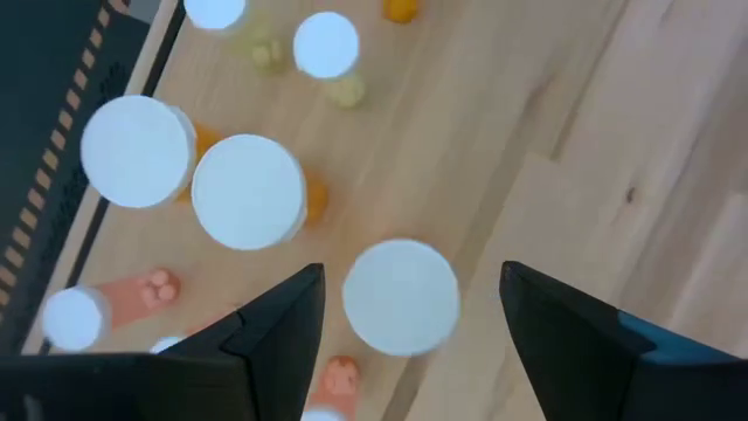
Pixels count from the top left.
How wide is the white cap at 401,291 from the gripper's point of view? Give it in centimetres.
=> 4.3 cm
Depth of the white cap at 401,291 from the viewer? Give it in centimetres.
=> 14.5 cm
